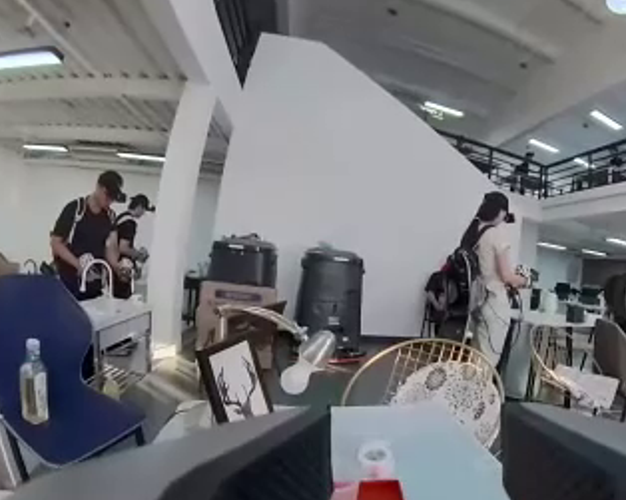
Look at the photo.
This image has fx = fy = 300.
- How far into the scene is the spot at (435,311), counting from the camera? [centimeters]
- Its depth is about 305.7 centimeters.
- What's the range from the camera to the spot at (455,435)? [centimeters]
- It's 51.4 centimeters away.
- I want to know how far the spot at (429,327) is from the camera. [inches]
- About 125.5 inches from the camera.
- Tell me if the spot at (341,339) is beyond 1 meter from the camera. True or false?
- True
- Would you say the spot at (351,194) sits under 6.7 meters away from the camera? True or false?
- True
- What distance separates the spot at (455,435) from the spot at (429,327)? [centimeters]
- ~290.9 centimeters
